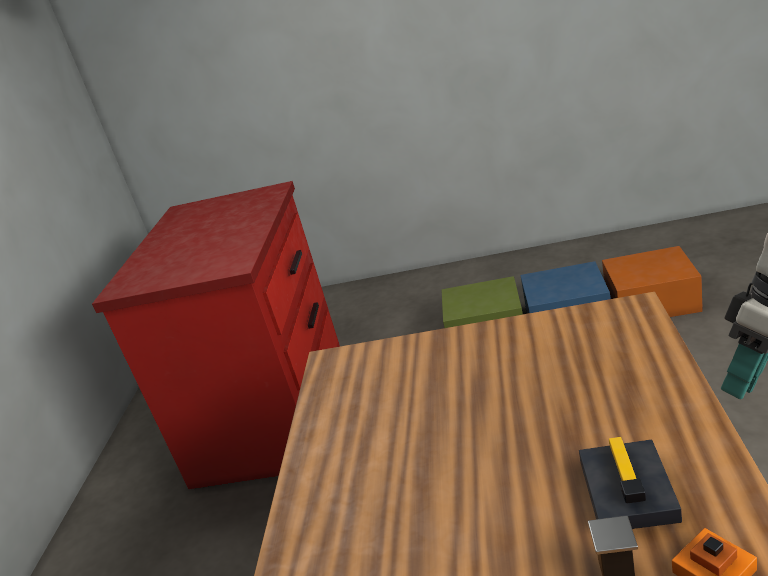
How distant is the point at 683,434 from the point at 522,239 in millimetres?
2661

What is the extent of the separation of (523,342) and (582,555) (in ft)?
2.220

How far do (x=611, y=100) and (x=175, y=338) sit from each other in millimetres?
2445

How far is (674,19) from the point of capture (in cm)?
344.1

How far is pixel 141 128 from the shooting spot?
382.0 cm

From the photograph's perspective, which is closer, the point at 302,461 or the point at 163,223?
the point at 302,461

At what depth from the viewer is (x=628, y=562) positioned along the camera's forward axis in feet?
3.777

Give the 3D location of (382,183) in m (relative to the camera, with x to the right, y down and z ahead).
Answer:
(-0.008, -0.565, 3.904)

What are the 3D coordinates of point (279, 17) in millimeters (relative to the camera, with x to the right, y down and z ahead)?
(-509, -1318, 3520)

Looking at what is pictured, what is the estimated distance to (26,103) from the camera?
10.483ft

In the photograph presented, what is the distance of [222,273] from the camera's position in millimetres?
2444

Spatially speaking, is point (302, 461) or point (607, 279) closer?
point (302, 461)

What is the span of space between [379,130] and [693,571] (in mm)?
2968

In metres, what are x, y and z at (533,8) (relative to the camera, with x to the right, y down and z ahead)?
(0.714, -1.334, 3.446)

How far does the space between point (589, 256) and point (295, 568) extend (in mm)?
2821

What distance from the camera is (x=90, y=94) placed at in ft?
12.287

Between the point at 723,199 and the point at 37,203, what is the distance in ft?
11.149

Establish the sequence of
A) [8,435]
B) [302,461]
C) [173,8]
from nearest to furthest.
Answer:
1. [302,461]
2. [8,435]
3. [173,8]

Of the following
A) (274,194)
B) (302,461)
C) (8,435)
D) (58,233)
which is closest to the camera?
(302,461)

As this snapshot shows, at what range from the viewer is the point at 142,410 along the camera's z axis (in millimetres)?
3499

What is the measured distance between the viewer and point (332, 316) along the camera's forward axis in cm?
387.9

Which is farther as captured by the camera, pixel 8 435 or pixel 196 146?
pixel 196 146

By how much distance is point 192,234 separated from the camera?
2.858 meters
